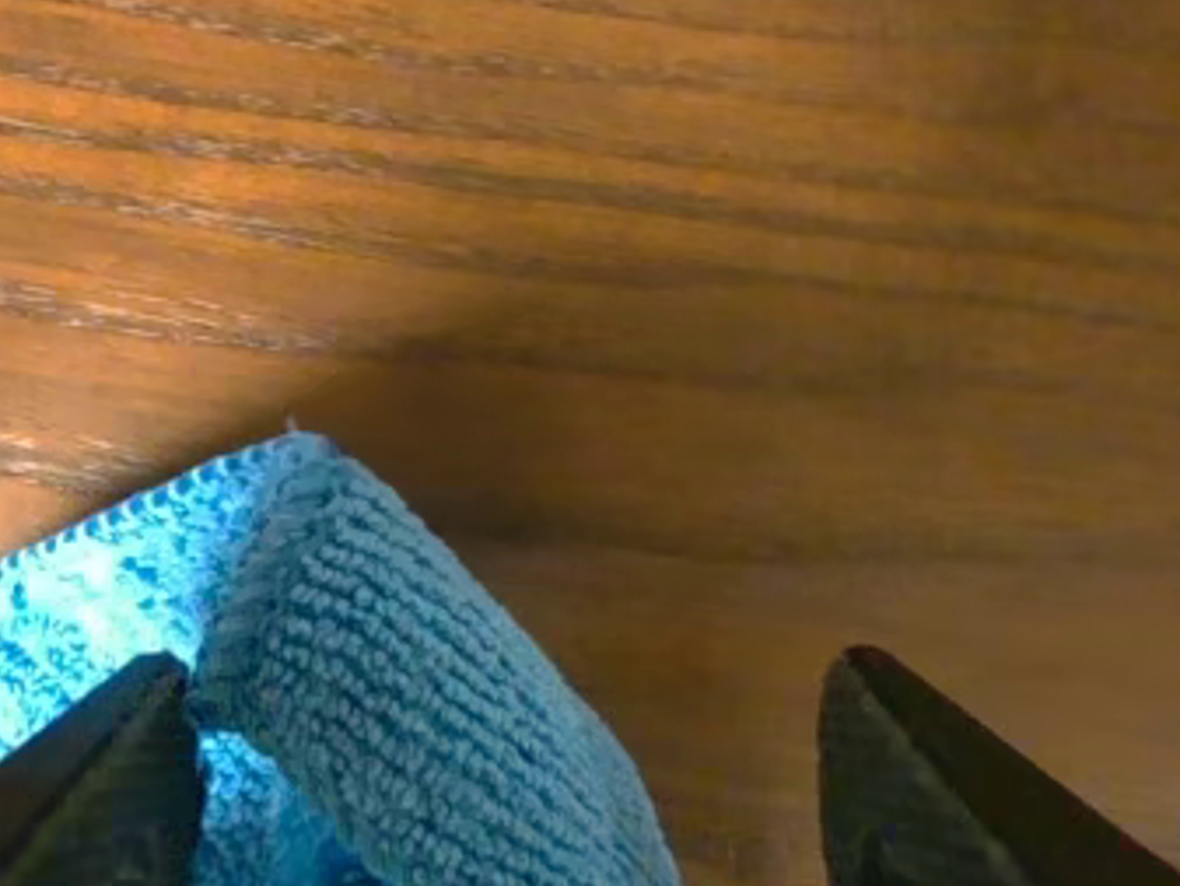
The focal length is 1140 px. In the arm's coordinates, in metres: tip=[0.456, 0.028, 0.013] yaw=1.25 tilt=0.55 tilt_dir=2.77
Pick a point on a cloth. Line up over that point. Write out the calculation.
Cloth: pixel (428, 828)
Where the gripper would land: (491, 744)
Gap right in the picture ≈ -0.005 m
Gap up in the picture ≈ -0.005 m
Picture right, in the arm's axes = (cos(yaw), sin(yaw)) = (cos(1.25), sin(1.25)) = (0.315, 0.949)
Picture up, in the arm's axes = (-sin(yaw), cos(yaw)) = (-0.949, 0.315)
Move = gap right · picture right + gap up · picture up = -0.005 · (0.315, 0.949) + (-0.005) · (-0.949, 0.315) = (0.003, -0.006) m
New position = tip + move = (0.456, 0.028) + (0.003, -0.006) = (0.459, 0.022) m
Length of the move = √(0.003² + (-0.006)²) = 0.007 m
Lined up before moving (within 0.02 m)? 0.007 < 0.02, so yes
